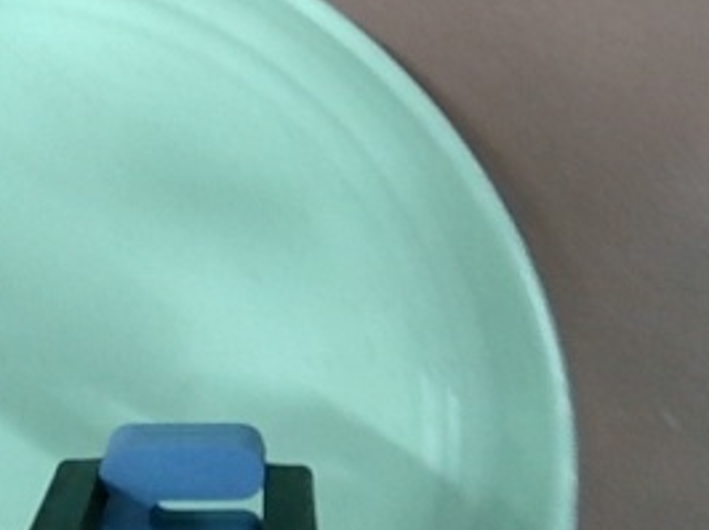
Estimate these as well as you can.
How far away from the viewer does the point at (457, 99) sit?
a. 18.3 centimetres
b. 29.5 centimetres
a. 18.3 centimetres
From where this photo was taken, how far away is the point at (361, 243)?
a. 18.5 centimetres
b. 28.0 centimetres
a. 18.5 centimetres
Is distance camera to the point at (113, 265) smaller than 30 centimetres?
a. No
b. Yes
b. Yes
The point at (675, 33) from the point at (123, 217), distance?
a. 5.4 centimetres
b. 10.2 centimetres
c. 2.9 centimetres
b. 10.2 centimetres
